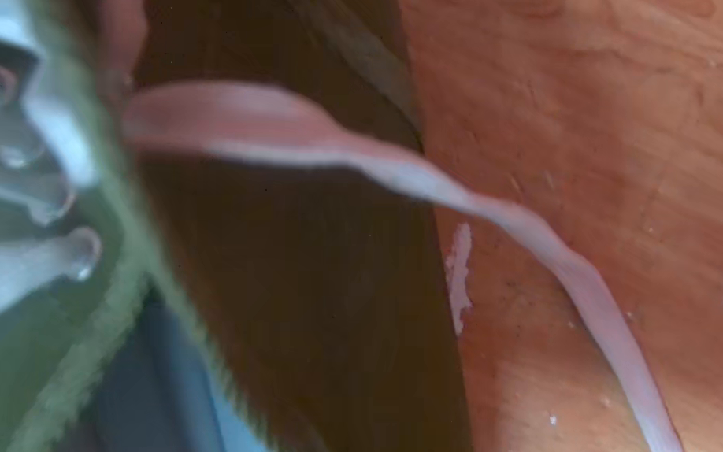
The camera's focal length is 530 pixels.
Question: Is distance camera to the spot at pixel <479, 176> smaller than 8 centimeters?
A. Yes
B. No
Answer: B

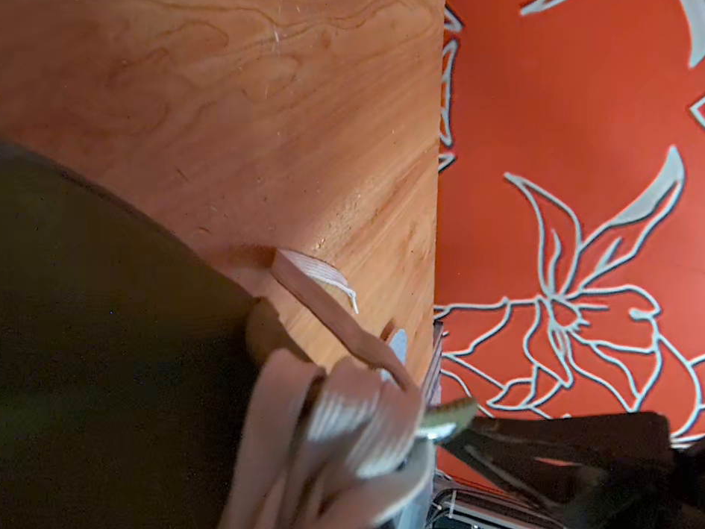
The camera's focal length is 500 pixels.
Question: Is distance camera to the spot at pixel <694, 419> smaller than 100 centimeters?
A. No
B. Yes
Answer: B

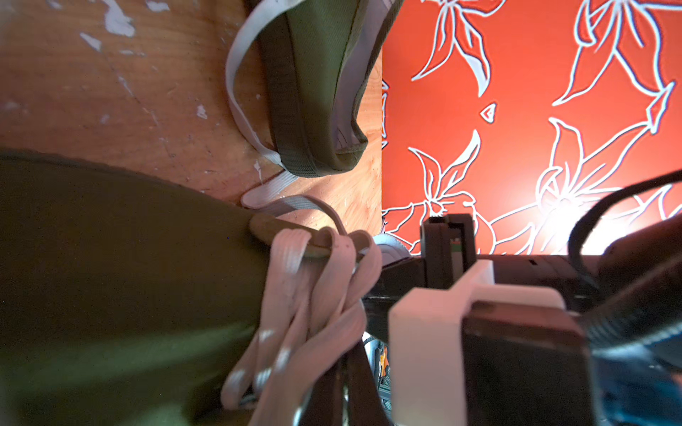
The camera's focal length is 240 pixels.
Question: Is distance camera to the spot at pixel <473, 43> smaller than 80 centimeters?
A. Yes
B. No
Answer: A

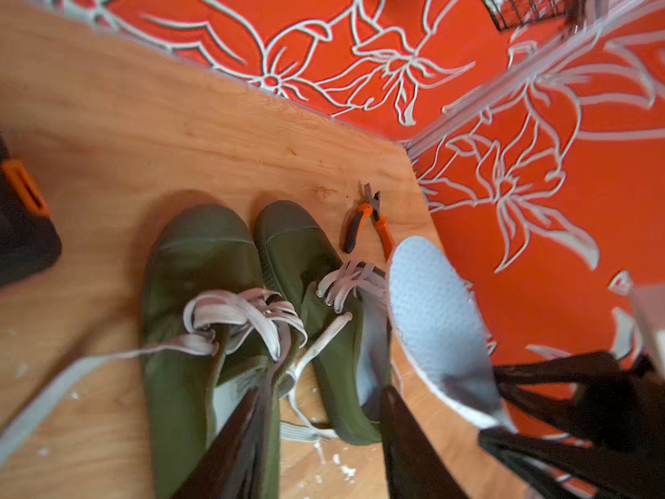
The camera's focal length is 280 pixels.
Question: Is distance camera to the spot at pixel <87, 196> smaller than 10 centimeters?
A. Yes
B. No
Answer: B

